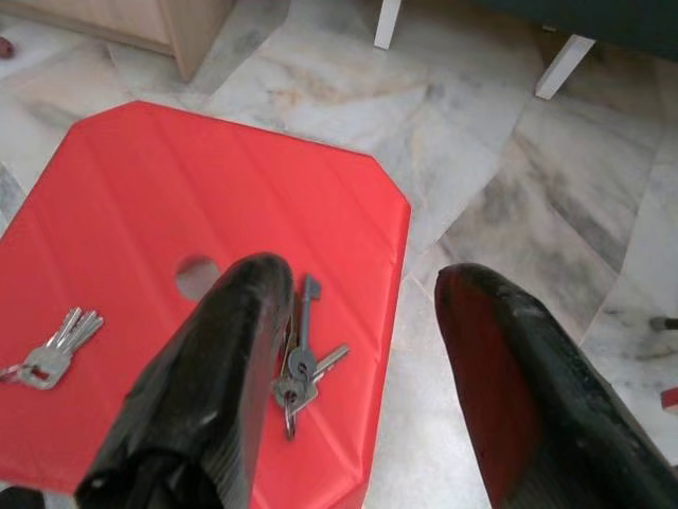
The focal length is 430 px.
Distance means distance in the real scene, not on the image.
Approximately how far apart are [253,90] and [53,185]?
0.669 m

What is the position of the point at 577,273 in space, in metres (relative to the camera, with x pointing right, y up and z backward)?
(0.463, -0.039, -0.812)

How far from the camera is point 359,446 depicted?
24.3 centimetres

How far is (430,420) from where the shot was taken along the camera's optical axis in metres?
0.670

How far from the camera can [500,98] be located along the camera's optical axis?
0.961 m

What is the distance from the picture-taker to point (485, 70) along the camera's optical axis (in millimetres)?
990

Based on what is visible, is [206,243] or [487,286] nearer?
[487,286]

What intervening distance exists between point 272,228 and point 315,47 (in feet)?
2.636

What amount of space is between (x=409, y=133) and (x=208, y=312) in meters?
0.880

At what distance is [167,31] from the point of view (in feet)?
2.524

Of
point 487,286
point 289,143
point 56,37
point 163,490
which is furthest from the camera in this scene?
point 56,37

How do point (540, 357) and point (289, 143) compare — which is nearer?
point (540, 357)

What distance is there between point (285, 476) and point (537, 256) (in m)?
0.726

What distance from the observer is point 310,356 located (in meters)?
0.256

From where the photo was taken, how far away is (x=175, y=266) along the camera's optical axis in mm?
272

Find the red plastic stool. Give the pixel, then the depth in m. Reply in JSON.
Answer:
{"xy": [137, 190], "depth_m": 0.292}

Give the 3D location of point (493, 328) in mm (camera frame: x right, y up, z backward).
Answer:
(26, -13, -71)

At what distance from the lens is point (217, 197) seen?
0.969 ft
